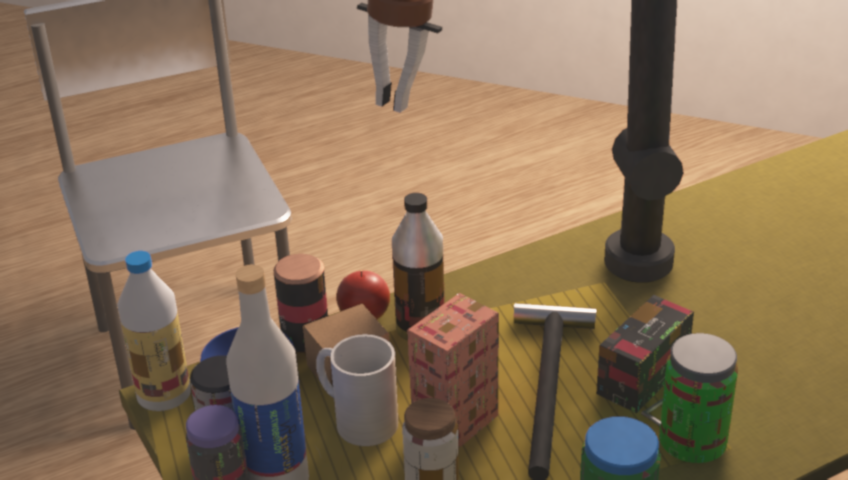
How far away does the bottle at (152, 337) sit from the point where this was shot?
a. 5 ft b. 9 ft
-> a
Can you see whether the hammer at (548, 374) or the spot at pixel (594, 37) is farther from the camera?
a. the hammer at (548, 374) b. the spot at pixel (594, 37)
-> b
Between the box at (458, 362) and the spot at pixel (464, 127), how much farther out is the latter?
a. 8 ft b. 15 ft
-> a
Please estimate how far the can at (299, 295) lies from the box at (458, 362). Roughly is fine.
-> 1 ft
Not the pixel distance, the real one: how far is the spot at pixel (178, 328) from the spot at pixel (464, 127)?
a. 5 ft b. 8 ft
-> b
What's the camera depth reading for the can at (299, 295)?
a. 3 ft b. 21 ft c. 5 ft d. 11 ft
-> c
